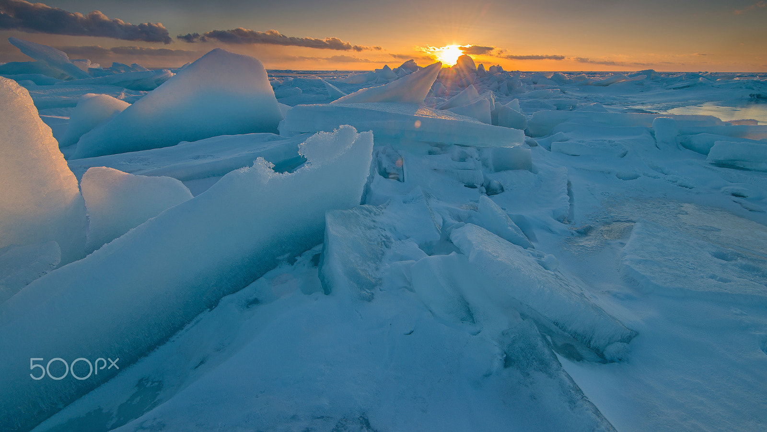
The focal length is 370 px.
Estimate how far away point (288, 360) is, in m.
1.315
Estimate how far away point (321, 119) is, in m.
2.961
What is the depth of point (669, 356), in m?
1.462
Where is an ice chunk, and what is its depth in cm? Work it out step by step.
Position in the image: (400, 124)
Endpoints: (289, 114), (524, 135)
Apparent size = sqrt((524 - 289)^2 + (135 - 114)^2) = 236 px
Physical size ≈ 185.0 cm
Depth = focal length * physical size / apparent size = 370 * 185.0 / 236 = 290.0 cm
